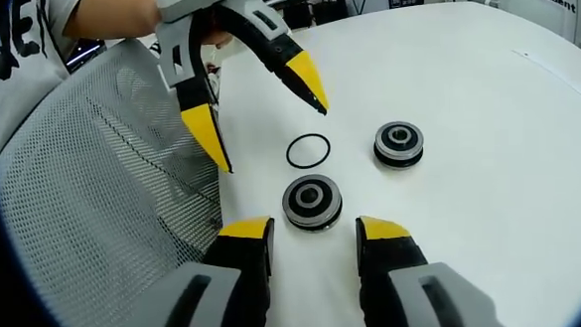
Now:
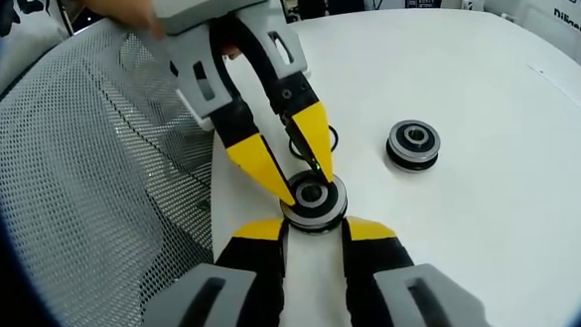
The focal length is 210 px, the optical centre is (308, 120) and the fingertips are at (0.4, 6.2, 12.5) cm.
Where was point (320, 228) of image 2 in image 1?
[318, 225]
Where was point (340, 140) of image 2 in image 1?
[331, 148]
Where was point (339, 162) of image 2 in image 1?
[332, 167]
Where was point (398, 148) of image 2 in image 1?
[384, 149]
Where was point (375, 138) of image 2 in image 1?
[363, 142]
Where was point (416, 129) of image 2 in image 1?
[399, 130]
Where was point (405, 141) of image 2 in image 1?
[390, 142]
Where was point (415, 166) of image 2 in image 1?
[402, 163]
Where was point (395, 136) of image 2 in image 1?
[381, 138]
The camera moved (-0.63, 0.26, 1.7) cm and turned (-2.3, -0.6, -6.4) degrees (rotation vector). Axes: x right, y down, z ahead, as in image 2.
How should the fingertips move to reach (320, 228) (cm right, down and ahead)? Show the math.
In image 1: (318, 225)
Lens distortion: too large to triangulate
Estimated depth ~ 11.3 cm
Right of the camera ~ 0.7 cm
Down from the camera ~ 6.4 cm
From the fingertips = (right, down, depth) - fingertips = (0.7, 6.4, 11.3) - (0.4, 6.2, 12.5) = (0.3, 0.2, -1.2) cm
Between the fingers? yes
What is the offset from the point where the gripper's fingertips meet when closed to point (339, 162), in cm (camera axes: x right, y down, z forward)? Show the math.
In image 1: (332, 167)
Lens distortion: small
With the camera's turn undone = (332, 167) rotated by (2.3, 0.6, 6.4) degrees = (329, 161)
Parallax in x = 329 - 339 = -10 px
Pixels from centre = 329 - 308 = 21 px
Depth = (focal length * move right - pixels from centre * move ahead) / parallax = (210 * (-0.63) - 21 * 1.7) / (-10) = (-132.3 - 35.7) / (-10) = -168 / (-10) = 16.8 cm
Right of the camera = (x - centre x) * depth / focal length = (339 - 308) * 16.8 / 210 = 2.5 cm
Down from the camera = (y - centre y) * depth / focal length = (162 - 120) * 16.8 / 210 = 3.4 cm
From the fingertips = (right, down, depth) - fingertips = (2.5, 3.4, 16.8) - (0.4, 6.2, 12.5) = (2.1, -2.8, 4.3) cm
Between the fingers? no
